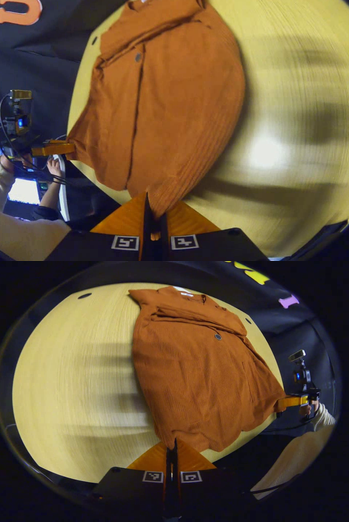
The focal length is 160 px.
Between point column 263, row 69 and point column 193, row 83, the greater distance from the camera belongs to point column 193, row 83.
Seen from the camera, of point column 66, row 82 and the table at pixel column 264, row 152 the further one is point column 66, row 82.
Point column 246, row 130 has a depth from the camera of 7in.
